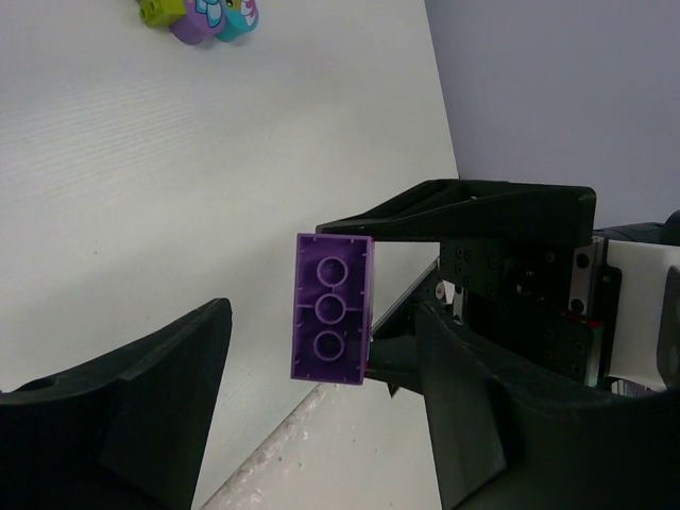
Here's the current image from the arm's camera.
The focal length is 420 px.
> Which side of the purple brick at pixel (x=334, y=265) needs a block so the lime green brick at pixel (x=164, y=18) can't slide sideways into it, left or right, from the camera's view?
left
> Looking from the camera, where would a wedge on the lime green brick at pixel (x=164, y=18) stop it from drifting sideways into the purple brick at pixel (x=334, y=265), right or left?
right
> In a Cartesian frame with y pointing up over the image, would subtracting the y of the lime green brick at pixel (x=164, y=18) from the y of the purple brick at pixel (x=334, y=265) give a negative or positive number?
negative
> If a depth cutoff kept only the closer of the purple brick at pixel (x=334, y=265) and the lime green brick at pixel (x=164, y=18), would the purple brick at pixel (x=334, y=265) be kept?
yes
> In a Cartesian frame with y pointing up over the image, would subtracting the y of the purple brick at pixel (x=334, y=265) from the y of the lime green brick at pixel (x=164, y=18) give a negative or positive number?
positive
